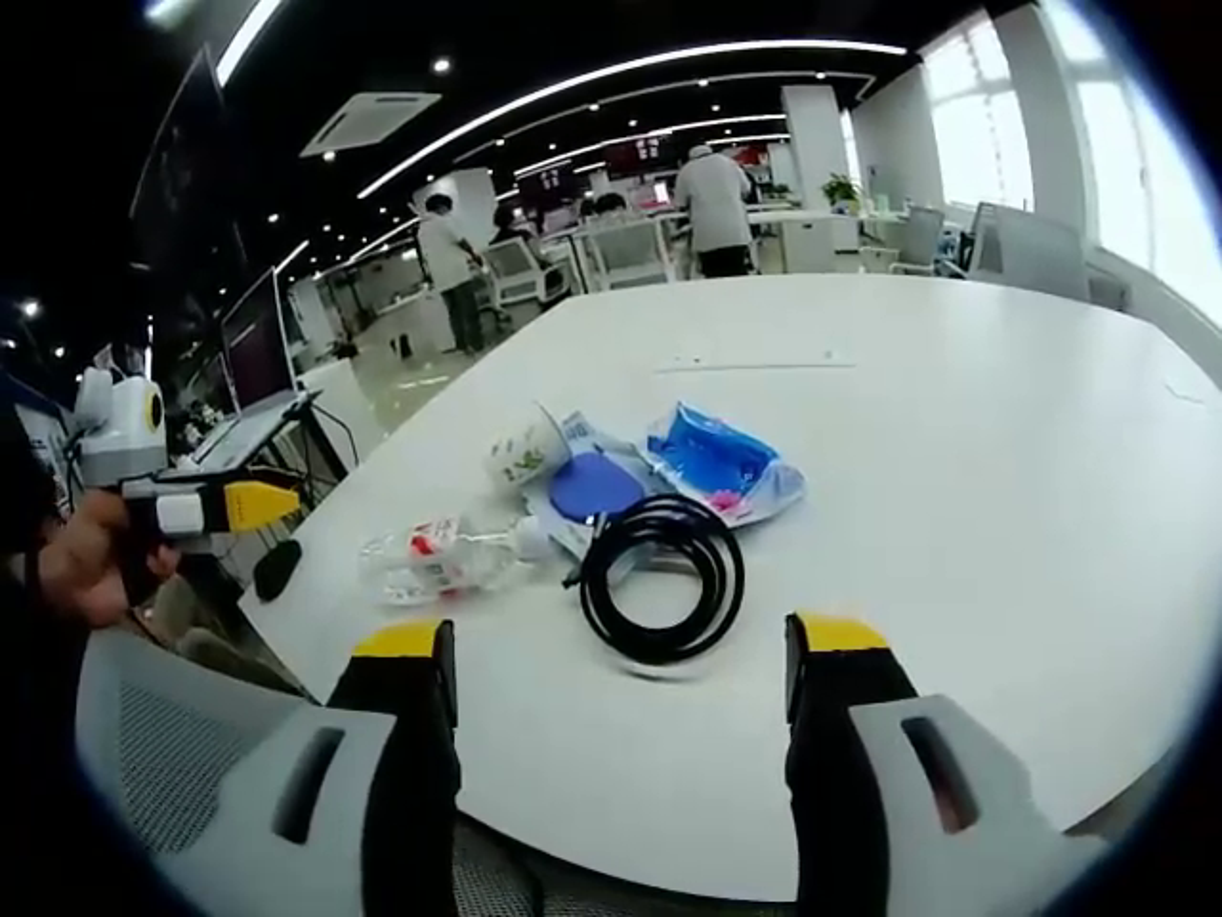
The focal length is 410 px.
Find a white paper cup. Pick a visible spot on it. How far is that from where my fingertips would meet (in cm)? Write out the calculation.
Where the fingertips would meet: at (651, 616), depth ≈ 12.8 cm
White paper cup: at (531, 453), depth ≈ 38.0 cm
Ahead = object depth − fingertip depth = 38.0 − 12.8 = 25.2 cm
Right of the fingertips ≈ -9.3 cm
Down from the fingertips ≈ -5.4 cm
Total distance = √(ahead² + right² + down²) = √(25.2² + (-9.3)² + (-5.4)²) = 27.4 cm
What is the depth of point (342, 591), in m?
0.341
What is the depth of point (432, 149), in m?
3.706
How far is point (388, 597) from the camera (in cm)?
32.5
